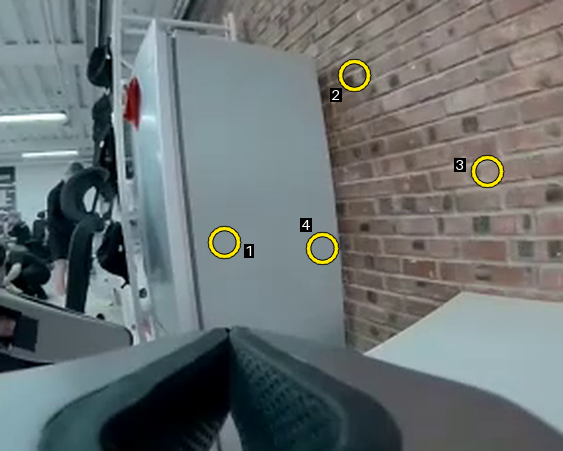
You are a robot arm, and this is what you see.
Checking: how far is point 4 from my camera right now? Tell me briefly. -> 37.4 inches from the camera.
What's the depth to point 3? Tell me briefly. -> Roughly 25.2 inches from the viewpoint.
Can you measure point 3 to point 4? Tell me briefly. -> approx 20.0 inches
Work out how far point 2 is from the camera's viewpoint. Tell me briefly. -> Maybe 35.1 inches.
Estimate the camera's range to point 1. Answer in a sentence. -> Its depth is about 29.5 inches.
